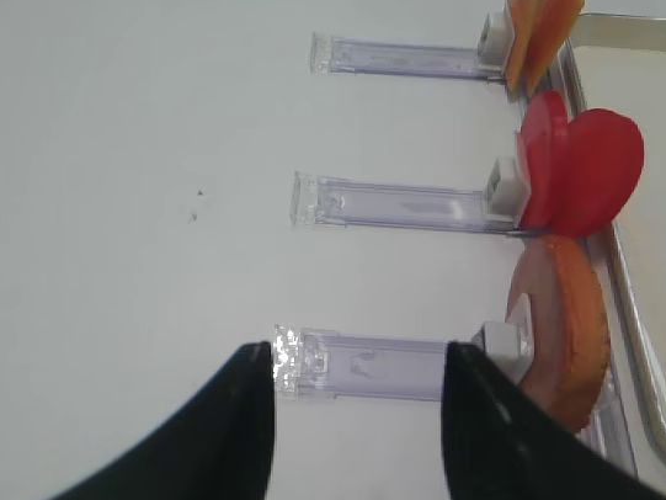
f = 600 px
pixel (106, 180) depth (from camera) - 0.407 m
viewer distance to pixel (56, 219) - 0.388 m
distance from camera to pixel (360, 203) - 0.399 m
